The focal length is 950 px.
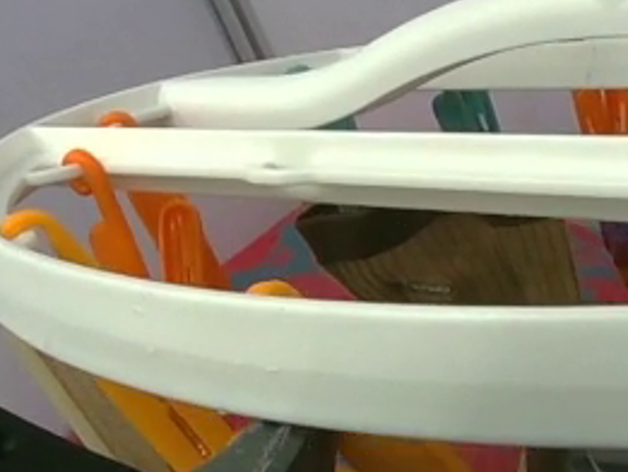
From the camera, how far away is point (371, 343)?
111mm

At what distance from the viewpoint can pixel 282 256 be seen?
2.847ft

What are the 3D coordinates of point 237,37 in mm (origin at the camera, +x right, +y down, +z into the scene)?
(-74, -196, 960)

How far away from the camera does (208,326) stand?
0.398 feet

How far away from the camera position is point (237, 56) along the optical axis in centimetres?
97.8

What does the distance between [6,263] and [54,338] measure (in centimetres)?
1.6

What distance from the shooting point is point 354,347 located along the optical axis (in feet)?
0.367

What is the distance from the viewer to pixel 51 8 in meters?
0.855

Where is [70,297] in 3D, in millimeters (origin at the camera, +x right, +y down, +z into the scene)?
(-34, 9, 138)

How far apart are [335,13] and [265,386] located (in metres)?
0.771

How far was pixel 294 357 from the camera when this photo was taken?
0.116 metres

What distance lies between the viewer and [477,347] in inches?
4.16

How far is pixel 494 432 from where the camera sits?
0.106 meters

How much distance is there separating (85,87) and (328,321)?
2.666 ft

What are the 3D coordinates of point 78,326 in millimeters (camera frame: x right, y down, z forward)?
(-33, 13, 137)
